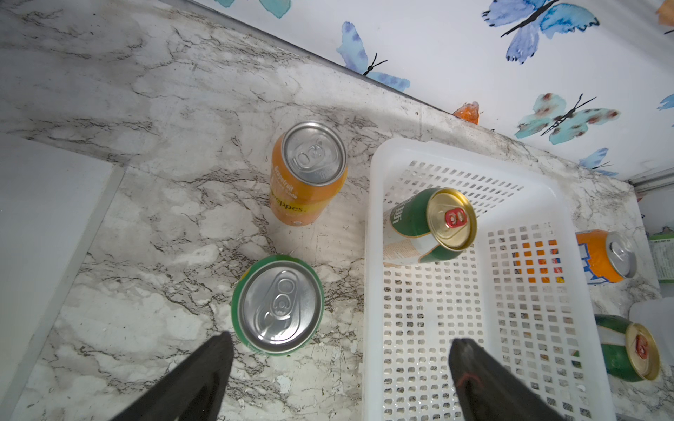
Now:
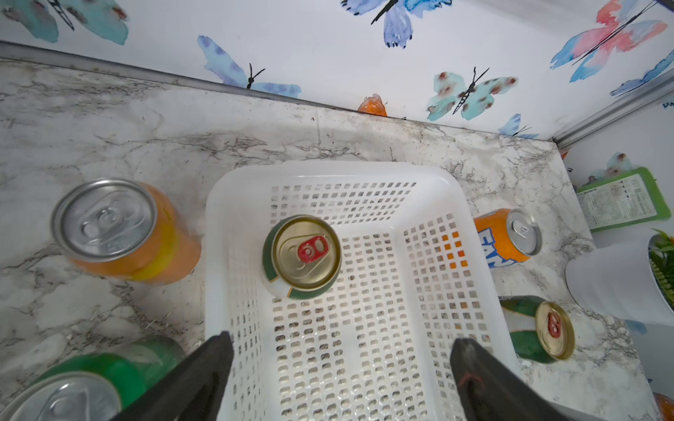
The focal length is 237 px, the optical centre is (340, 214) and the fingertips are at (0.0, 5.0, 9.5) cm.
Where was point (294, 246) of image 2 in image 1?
[442, 211]
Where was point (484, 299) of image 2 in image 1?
[578, 305]
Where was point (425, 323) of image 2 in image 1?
[500, 320]
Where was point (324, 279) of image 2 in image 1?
[460, 246]
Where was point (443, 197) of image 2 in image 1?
[544, 206]
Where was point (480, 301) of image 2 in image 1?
[572, 307]
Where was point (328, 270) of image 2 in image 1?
[463, 239]
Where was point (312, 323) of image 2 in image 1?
[402, 292]
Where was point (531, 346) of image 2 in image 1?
[616, 361]
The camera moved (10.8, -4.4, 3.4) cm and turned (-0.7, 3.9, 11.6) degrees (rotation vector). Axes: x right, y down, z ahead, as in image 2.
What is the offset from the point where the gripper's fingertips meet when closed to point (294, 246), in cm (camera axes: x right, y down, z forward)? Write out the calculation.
Match in image 1: (442, 211)
Lens distortion: small
Without the rotation = (442, 211) rotated by (0.7, -3.9, -11.6) degrees = (421, 190)
Shift in x = 421 - 294 = 127 px
Pixels from centre = 421 - 340 = 81 px
Depth = (focal length * move right - pixels from centre * move ahead) / shift = (237 * 10.8 - 81 * 3.4) / 127 = (2559.6 - 275.4) / 127 = 2284.2 / 127 = 18.0 cm
Right of the camera = (x - centre x) * depth / focal length = (294 - 340) * 18.0 / 237 = -3.5 cm
Down from the camera = (y - centre y) * depth / focal length = (246 - 214) * 18.0 / 237 = 2.4 cm
Offset = (right, down, depth) - fingertips = (-3.5, 2.4, 18.0) - (0.0, 5.0, 9.5) = (-3.5, -2.6, 8.5) cm
Between the fingers? no
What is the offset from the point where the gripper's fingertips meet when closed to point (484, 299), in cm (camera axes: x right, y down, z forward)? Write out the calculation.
Match in image 1: (578, 305)
Lens distortion: small
Without the rotation = (578, 305) rotated by (0.7, -3.9, -11.6) degrees = (559, 251)
Shift in x = 559 - 484 = 75 px
Pixels from centre = 559 - 340 = 219 px
Depth = (focal length * move right - pixels from centre * move ahead) / shift = (237 * 10.8 - 219 * 3.4) / 75 = (2559.6 - 744.6) / 75 = 1815 / 75 = 24.2 cm
Right of the camera ≈ 14.8 cm
Down from the camera ≈ 8.1 cm
Offset = (right, down, depth) - fingertips = (14.8, 8.1, 24.2) - (0.0, 5.0, 9.5) = (14.8, 3.1, 14.7) cm
Between the fingers? no
